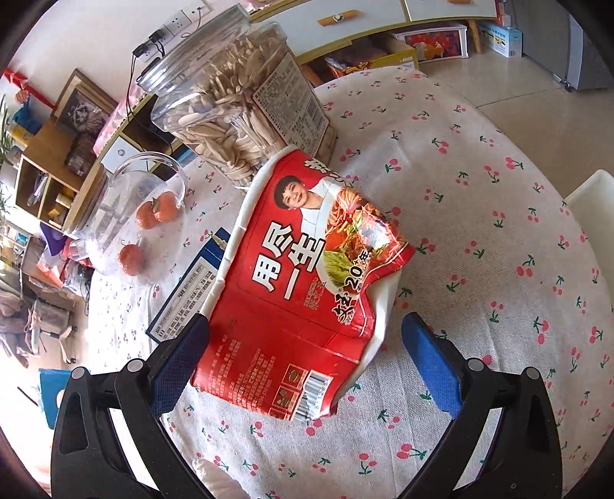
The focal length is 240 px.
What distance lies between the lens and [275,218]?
11.8 centimetres

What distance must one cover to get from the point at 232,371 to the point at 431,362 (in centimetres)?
8.7

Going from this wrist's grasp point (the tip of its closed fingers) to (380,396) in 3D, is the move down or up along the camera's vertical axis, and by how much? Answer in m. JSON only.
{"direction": "down", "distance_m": 0.049}

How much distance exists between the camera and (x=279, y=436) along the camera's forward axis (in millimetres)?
128

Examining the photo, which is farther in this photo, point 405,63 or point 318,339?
point 405,63

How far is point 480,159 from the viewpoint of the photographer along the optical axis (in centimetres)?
13.8

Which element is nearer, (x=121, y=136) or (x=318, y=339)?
(x=318, y=339)

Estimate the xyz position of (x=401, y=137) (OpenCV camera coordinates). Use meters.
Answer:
(0.077, -0.093, 0.169)

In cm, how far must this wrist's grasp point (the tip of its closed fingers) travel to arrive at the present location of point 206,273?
7.4

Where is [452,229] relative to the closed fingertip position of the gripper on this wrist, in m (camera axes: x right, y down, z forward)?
(0.091, -0.050, 0.001)

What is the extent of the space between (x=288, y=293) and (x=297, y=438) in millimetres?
107

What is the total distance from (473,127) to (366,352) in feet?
0.666

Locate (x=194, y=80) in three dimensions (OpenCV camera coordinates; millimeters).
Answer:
(-64, -96, 97)

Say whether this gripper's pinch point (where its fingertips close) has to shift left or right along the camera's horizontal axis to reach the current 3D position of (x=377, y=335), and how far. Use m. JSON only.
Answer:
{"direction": "right", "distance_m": 0.028}

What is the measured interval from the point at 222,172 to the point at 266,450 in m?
0.224

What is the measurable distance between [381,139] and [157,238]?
0.282 m

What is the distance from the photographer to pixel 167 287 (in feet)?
0.730

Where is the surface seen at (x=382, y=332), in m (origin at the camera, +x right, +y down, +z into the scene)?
(0.032, 0.034, 0.092)

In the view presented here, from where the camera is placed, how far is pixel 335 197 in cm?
11.0

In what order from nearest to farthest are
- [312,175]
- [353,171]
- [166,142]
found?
[312,175]
[353,171]
[166,142]

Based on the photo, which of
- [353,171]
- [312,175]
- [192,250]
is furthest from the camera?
[192,250]

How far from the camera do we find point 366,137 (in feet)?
0.598

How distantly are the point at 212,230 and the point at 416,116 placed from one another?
0.732ft

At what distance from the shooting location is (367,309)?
0.096 meters

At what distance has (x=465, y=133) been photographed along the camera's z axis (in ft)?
0.493

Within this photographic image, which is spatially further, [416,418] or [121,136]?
[121,136]

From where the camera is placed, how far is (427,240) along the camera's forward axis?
0.136 metres
